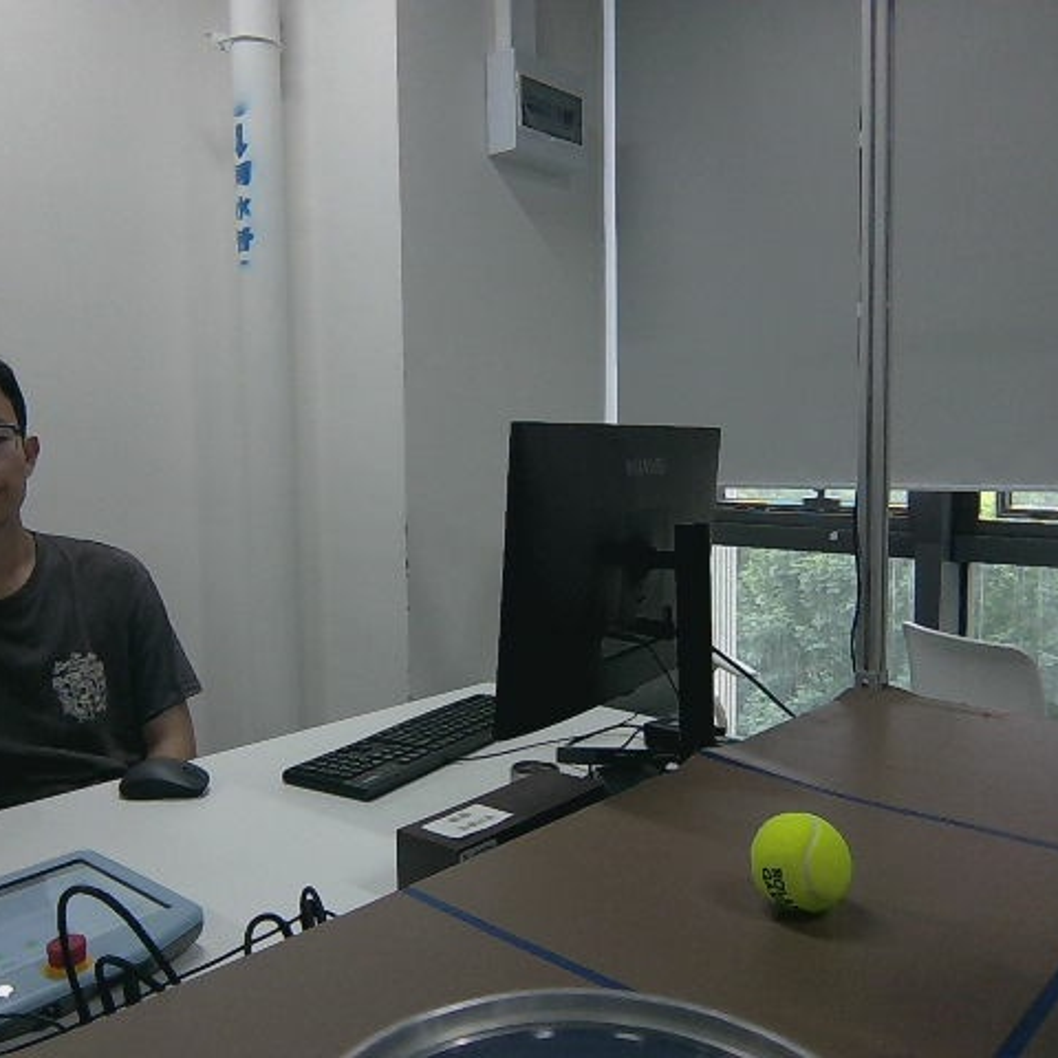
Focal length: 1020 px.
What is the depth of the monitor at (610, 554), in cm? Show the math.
Real size ≈ 31.4 cm
Endpoints: (604, 702), (617, 425)
Apparent size = √((617 − 604)² + (702 − 425)²) = 277 px
Depth = focal length × real size ÷ apparent size = 1020 × 31.4 ÷ 277 = 115.6 cm
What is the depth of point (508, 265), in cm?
258.2
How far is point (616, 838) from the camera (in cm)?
84.8
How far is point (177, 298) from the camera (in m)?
2.504
